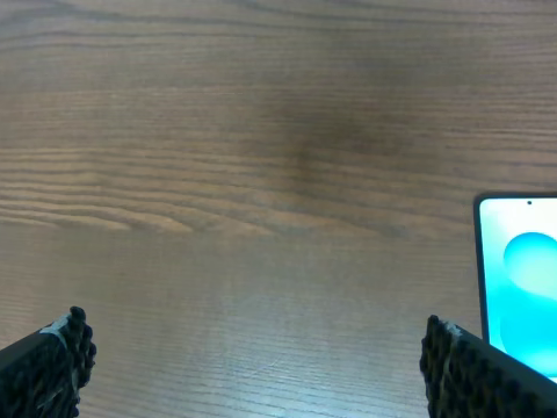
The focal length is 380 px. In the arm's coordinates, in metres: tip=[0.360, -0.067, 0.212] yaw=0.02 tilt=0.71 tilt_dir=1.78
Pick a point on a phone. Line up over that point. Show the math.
Phone: at (541, 315)
Spot straight below the gripper: (299, 313)
Offset right in the image ≈ 0.175 m
Offset up in the image ≈ 0.001 m
Image right, in the arm's axes = (cos(yaw), sin(yaw)) = (cos(0.02), sin(0.02)) = (1.000, 0.020)
Image up, in the arm's axes = (-sin(yaw), cos(yaw)) = (-0.020, 1.000)
Move = offset right × image right + offset up × image up = 0.175 × (1.000, 0.020) + 0.001 × (-0.020, 1.000) = (0.175, 0.004) m
Goal = tip + move = (0.360, -0.067) + (0.175, 0.004) = (0.535, -0.063) m
Length of the move = √(0.175² + 0.004²) = 0.175 m
Lined up before moving (within 0.02 m)? 0.175 ≥ 0.02, so no
